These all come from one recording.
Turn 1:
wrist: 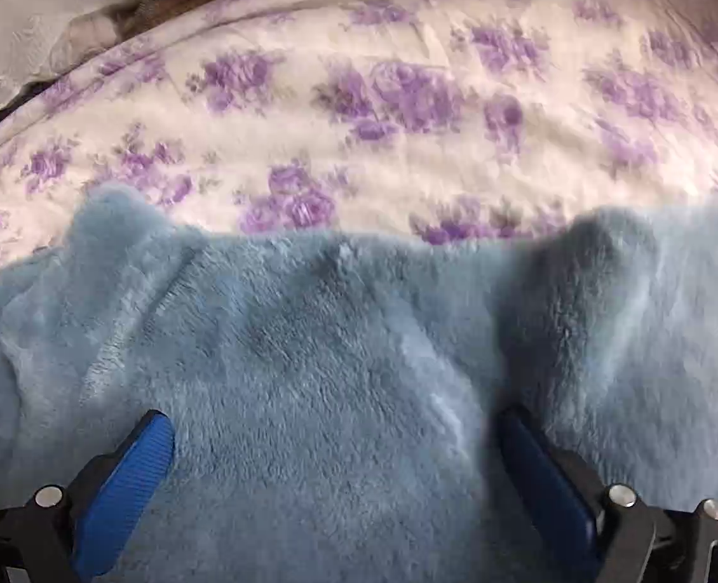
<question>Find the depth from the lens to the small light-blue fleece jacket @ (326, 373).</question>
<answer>9.7 centimeters.</answer>
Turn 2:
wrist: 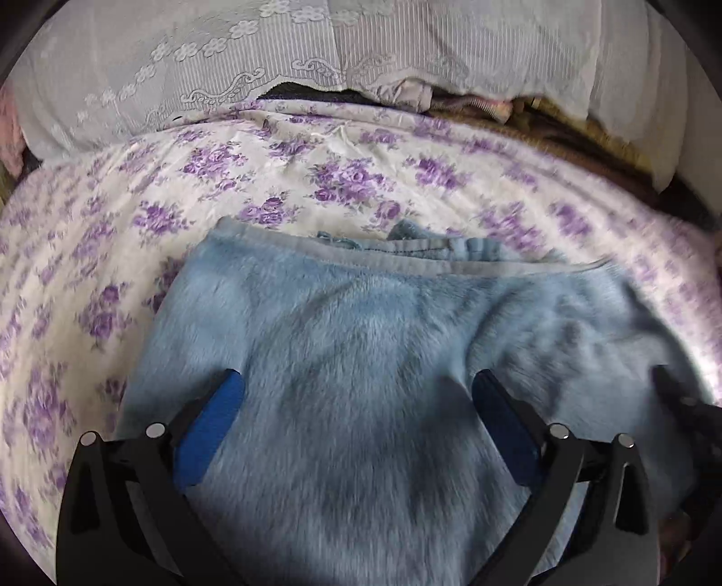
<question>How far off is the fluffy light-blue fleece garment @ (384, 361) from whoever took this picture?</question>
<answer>11.0 centimeters.</answer>
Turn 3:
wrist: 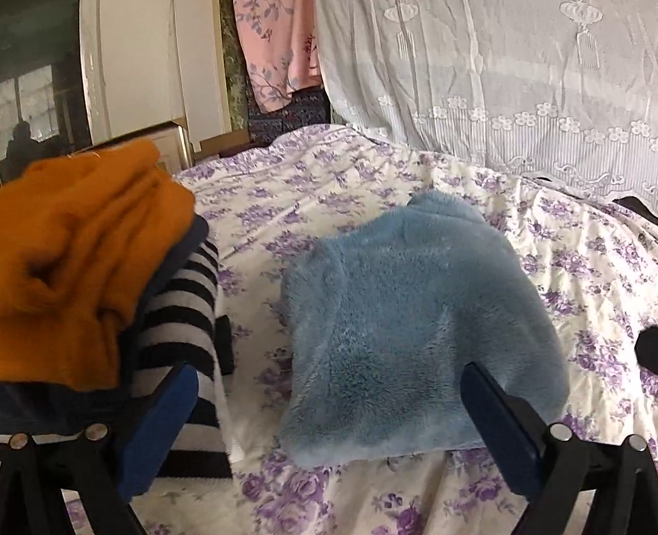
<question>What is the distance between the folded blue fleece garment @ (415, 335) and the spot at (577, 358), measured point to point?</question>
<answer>18.3 centimeters.</answer>
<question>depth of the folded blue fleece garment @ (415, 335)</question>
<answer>17.7 centimeters.</answer>
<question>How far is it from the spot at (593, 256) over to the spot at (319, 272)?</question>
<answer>39.8 centimeters.</answer>
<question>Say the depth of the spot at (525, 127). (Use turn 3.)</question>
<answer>57.4 centimeters.</answer>
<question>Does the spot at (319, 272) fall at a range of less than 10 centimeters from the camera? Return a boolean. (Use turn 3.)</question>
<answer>False</answer>
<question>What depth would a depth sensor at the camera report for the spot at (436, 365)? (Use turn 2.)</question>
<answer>10.9 centimeters.</answer>
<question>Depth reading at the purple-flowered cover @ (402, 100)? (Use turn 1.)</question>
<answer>16.2 centimeters.</answer>
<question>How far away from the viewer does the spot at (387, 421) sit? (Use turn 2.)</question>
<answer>9.8 centimeters.</answer>
